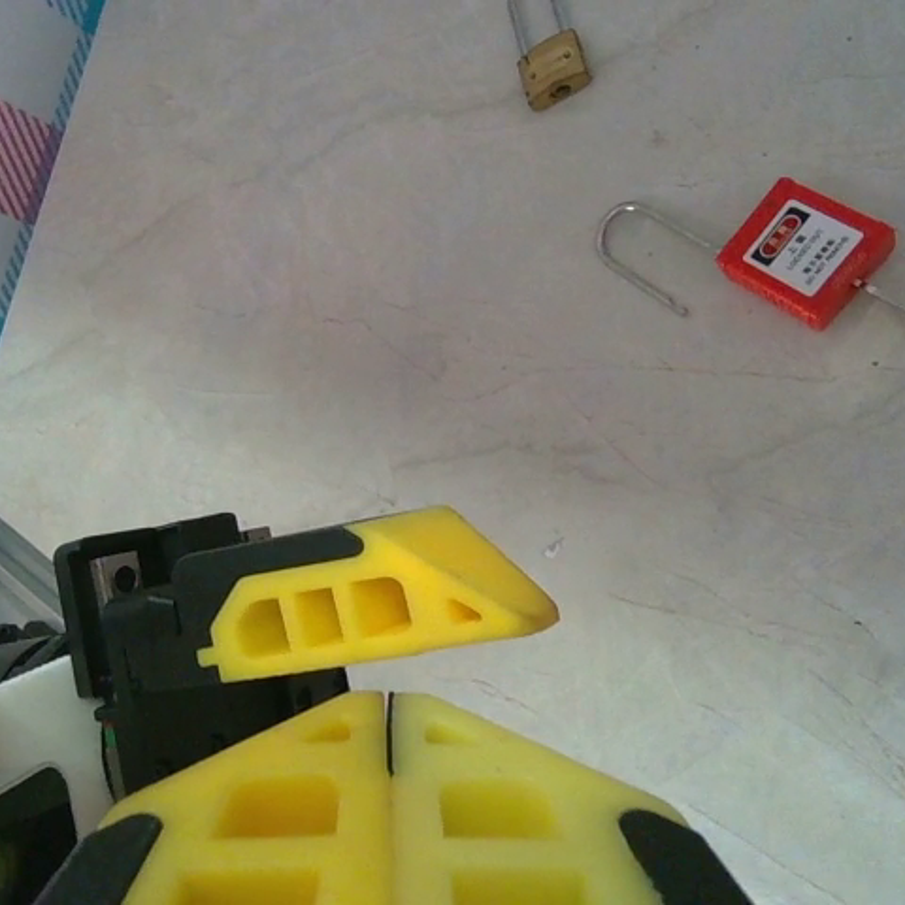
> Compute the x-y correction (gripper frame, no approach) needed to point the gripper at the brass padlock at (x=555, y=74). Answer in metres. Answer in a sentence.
The in-plane displacement from the gripper axis to the brass padlock at (x=555, y=74) amounts to 0.081 m right and 0.080 m up.
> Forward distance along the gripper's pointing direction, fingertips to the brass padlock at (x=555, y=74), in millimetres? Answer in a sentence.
The forward offset of the brass padlock at (x=555, y=74) from the gripper's fingertips along the approach axis is 321 mm.
